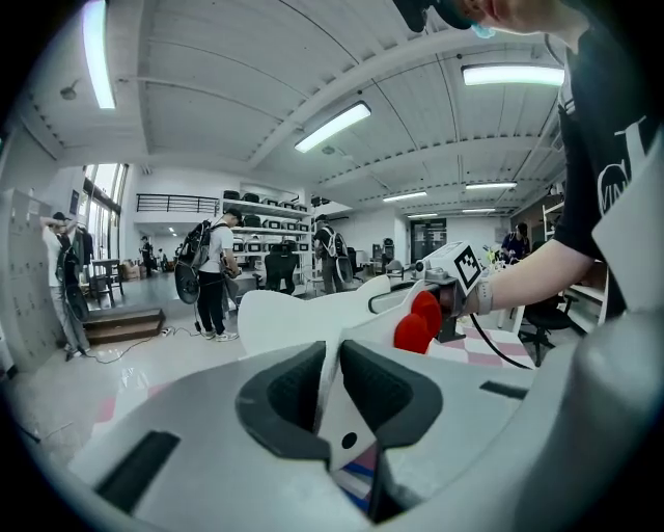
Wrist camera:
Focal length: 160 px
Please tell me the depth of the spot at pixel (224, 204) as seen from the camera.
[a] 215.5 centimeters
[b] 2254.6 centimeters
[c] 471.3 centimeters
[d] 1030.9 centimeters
a
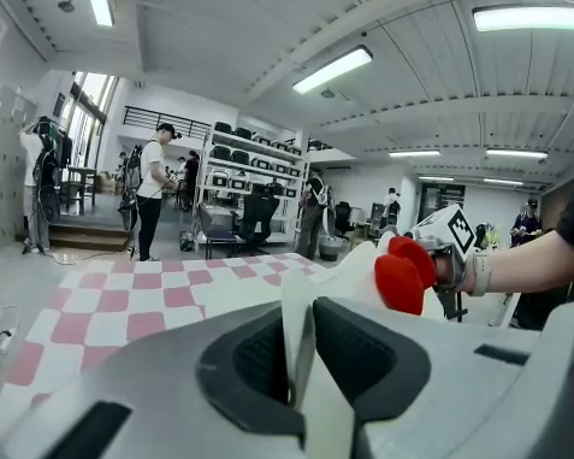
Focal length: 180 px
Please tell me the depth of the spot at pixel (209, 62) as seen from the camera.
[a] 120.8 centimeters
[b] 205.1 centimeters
b
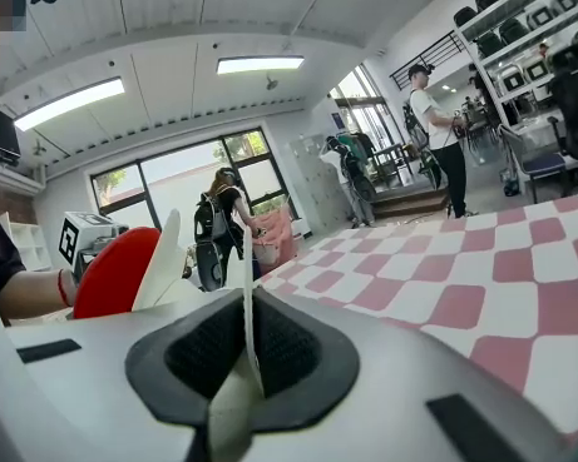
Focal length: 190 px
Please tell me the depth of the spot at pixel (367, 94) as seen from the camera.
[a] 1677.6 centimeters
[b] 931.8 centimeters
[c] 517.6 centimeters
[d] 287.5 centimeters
c
